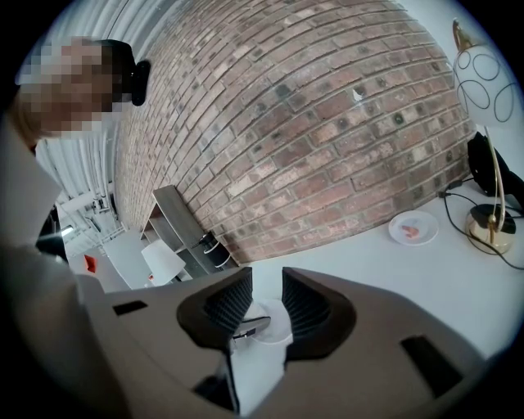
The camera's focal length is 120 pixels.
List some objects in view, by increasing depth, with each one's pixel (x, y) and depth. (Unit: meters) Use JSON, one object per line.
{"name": "white lampshade", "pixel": [163, 263], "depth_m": 0.416}
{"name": "black cylindrical container", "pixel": [220, 257], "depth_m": 0.517}
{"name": "grey wooden shelf", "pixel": [170, 221], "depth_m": 0.518}

